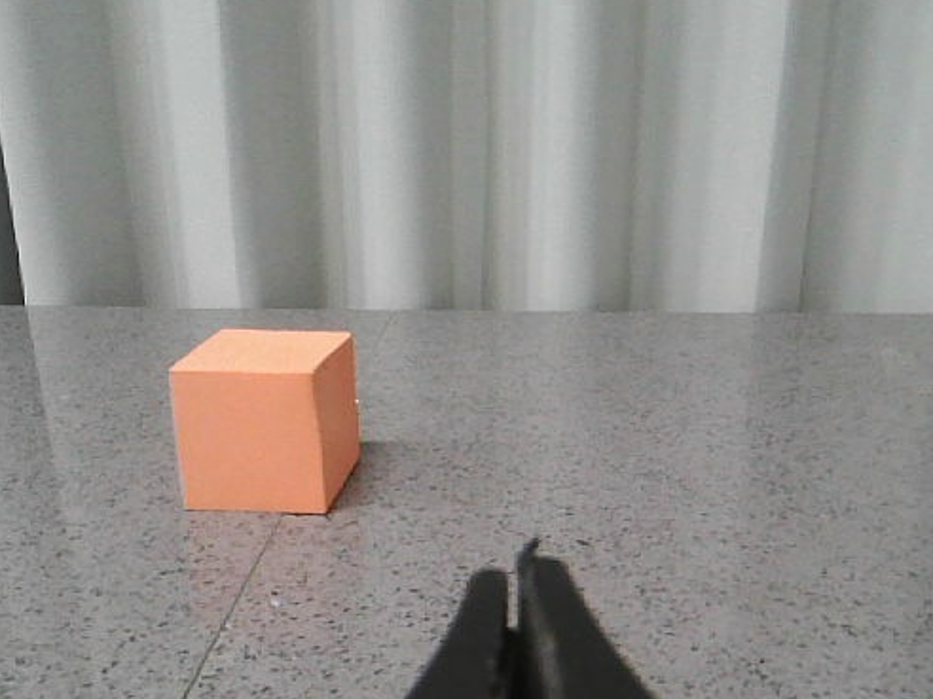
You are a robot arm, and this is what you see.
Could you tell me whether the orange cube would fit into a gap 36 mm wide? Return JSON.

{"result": false}

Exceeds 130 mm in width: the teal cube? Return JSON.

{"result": null}

